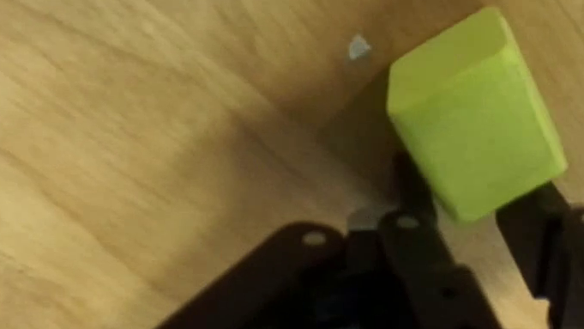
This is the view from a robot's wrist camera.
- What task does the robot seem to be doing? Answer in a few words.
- Picking up or placing a block
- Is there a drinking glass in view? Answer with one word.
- No
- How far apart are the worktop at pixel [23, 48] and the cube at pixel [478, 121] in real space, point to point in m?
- 0.105 meters.
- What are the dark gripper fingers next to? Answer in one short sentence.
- The dark gripper fingers are next to a yellow-green block.
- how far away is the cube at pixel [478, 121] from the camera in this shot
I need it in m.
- 0.127 meters.
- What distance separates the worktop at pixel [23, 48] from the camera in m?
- 0.153 meters.
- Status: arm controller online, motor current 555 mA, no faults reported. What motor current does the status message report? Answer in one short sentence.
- The reported motor current is 555 mA.
